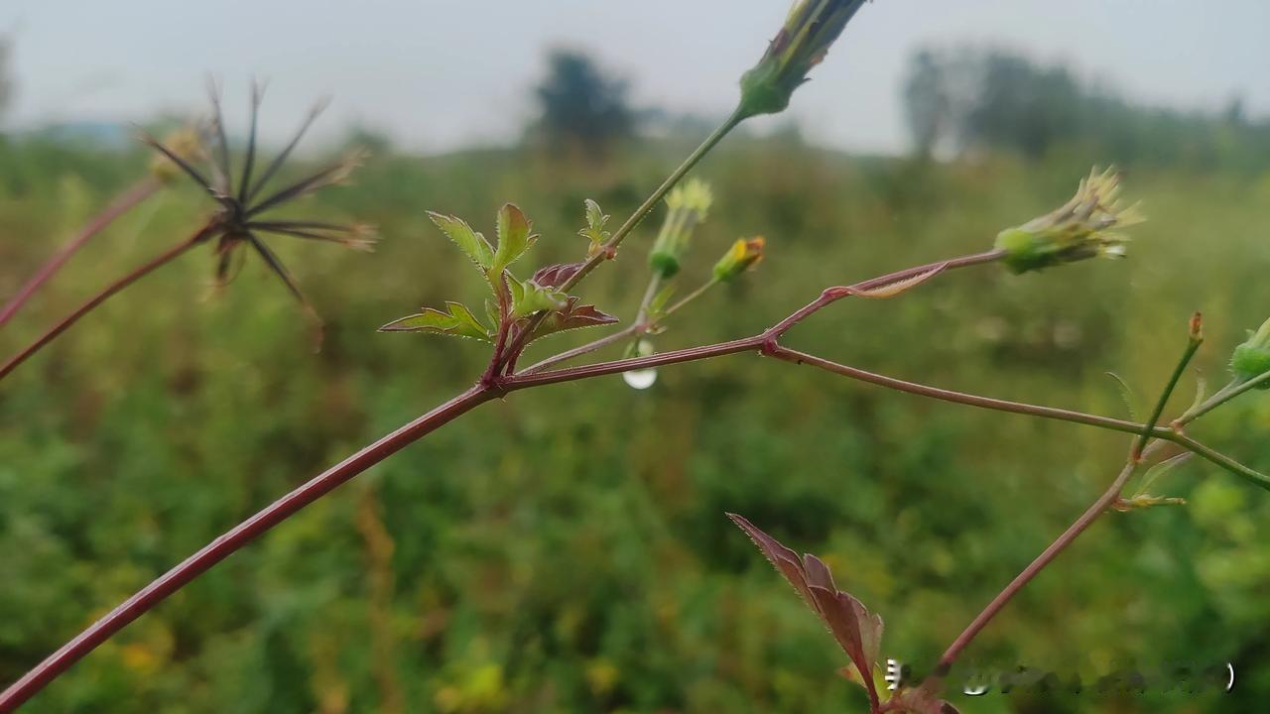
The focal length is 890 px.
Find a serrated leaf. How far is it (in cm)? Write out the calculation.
Location: (826, 602)
Edge pixels: (733, 514), (875, 704)
Apparent size = √((875 - 733)² + (704 - 514)²) = 237 px
True size ≈ 2.1 cm
Distance from the camera = focal length · true size / apparent size = 890 · 2.1 / 237 = 7.9 cm
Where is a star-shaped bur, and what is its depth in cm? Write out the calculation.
Location: (259, 202)
Edge pixels: (150, 136), (320, 329)
Apparent size = √((320 - 150)² + (329 - 136)²) = 257 px
True size ≈ 3.0 cm
Distance from the camera = focal length · true size / apparent size = 890 · 3.0 / 257 = 10.4 cm
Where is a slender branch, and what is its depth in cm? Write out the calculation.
Location: (962, 396)
Edge pixels: (765, 353), (1169, 437)
Apparent size = √((1169 - 765)² + (437 - 353)²) = 413 px
True size ≈ 3.4 cm
Distance from the camera = focal length · true size / apparent size = 890 · 3.4 / 413 = 7.3 cm
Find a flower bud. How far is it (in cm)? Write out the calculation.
Location: (1072, 227)
Edge pixels: (1003, 261), (1135, 204)
Apparent size = √((1135 - 1003)² + (261 - 204)²) = 144 px
True size ≈ 1.4 cm
Distance from the camera = focal length · true size / apparent size = 890 · 1.4 / 144 = 8.7 cm
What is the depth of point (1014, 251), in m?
0.088
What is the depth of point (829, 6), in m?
0.081
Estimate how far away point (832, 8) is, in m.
0.081
